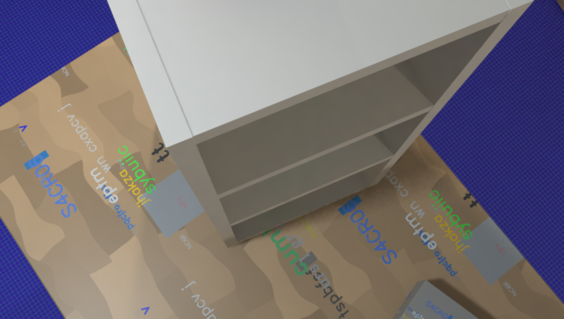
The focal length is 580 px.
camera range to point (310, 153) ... 21.6 inches
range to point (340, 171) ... 28.9 inches
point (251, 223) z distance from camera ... 35.5 inches
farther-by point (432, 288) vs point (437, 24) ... 18.5 inches
